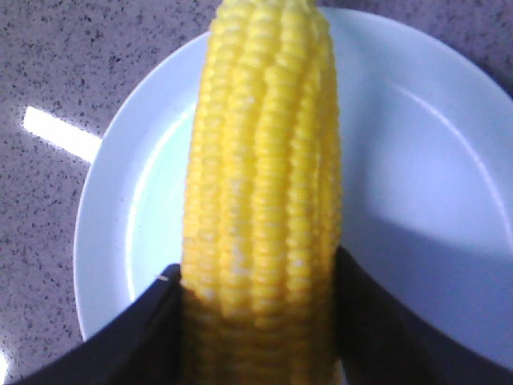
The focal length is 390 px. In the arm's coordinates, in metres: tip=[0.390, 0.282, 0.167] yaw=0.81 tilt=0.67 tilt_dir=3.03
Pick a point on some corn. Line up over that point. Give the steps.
Corn: at (262, 216)
Spot straight below the gripper: (264, 291)
Error right in the image ≈ 0.010 m
Error up in the image ≈ 0.021 m
Image right, in the arm's axes = (cos(yaw), sin(yaw)) = (cos(0.81), sin(0.81)) = (0.689, 0.724)
Image up, in the arm's axes = (-sin(yaw), cos(yaw)) = (-0.724, 0.689)
Move = error right × image right + error up × image up = 0.010 × (0.689, 0.724) + 0.021 × (-0.724, 0.689) = (-0.008, 0.022) m
Goal = tip + move = (0.390, 0.282) + (-0.008, 0.022) = (0.382, 0.304) m
Distance to move = √((-0.008)² + 0.022²) = 0.023 m
Lined up before the move (within 0.02 m)? 0.023 ≥ 0.02, so no
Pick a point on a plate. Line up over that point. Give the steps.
Plate: at (426, 122)
Spot straight below the gripper: (264, 291)
Error right in the image ≈ 0.047 m
Error up in the image ≈ 0.054 m
Image right, in the arm's axes = (cos(yaw), sin(yaw)) = (cos(0.81), sin(0.81)) = (0.689, 0.724)
Image up, in the arm's axes = (-sin(yaw), cos(yaw)) = (-0.724, 0.689)
Move = error right × image right + error up × image up = 0.047 × (0.689, 0.724) + 0.054 × (-0.724, 0.689) = (-0.007, 0.071) m
Goal = tip + move = (0.390, 0.282) + (-0.007, 0.071) = (0.383, 0.353) m
Distance to move = √((-0.007)² + 0.071²) = 0.071 m
Lined up before the move (within 0.02 m)? 0.071 ≥ 0.02, so no
